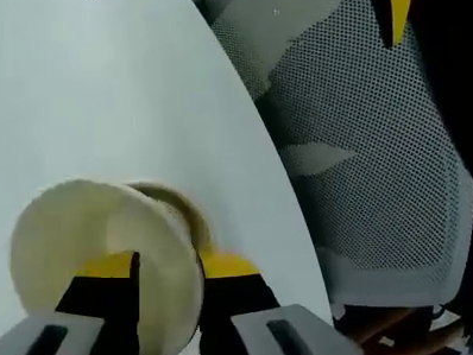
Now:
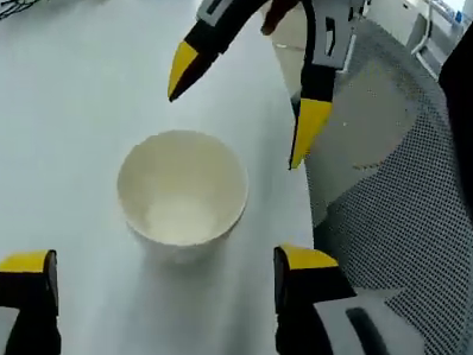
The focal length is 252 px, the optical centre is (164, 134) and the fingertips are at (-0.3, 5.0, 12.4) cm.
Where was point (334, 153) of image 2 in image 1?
[263, 35]
